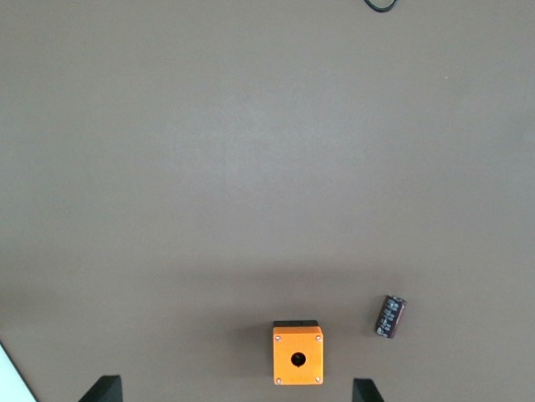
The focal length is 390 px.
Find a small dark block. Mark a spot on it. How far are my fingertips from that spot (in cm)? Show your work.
Where the fingertips would meet: pixel (241, 388), depth: about 16.4 cm
Small dark block: pixel (391, 316), depth: about 59.9 cm
Forward = object depth - fingertip depth = 59.9 - 16.4 = 43.5 cm
Right of the fingertips: about 20.1 cm
Down from the fingertips: about 4.9 cm
Total distance = sqrt(forward^2 + right^2 + down^2) = sqrt(43.5^2 + 20.1^2 + 4.9^2) = 48.2 cm
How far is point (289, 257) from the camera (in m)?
0.614
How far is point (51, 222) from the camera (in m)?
0.611
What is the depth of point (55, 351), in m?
0.638
